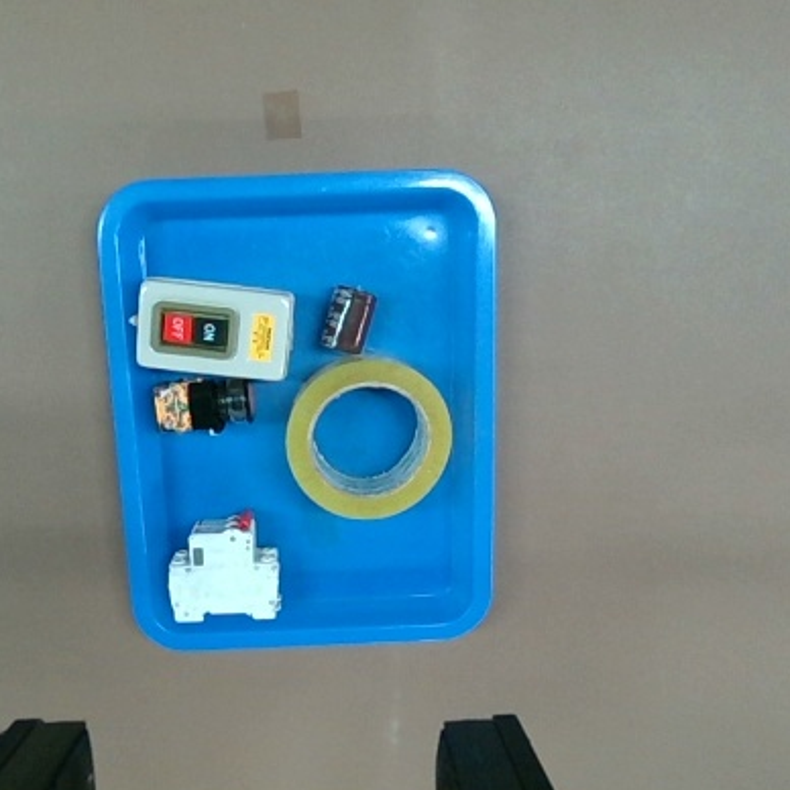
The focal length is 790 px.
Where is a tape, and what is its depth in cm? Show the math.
Position in the image: (353, 495)
Edge pixels: (288, 438), (450, 438)
Size in pixels = 450 - 288 = 162 px
True size ≈ 10.9 cm
Distance = focal length * true size / size in pixels = 790 * 10.9 / 162 = 53.2 cm
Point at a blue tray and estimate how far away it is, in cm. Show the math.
Position in the image: (406, 235)
Edge pixels: (294, 175), (312, 645)
Size in pixels = sqrt((312 - 294)^2 + (645 - 175)^2) = 470 px
True size ≈ 33.0 cm
Distance = focal length * true size / size in pixels = 790 * 33.0 / 470 = 55.5 cm
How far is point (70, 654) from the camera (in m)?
0.616
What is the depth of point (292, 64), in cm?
52.0
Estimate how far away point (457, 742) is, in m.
0.157
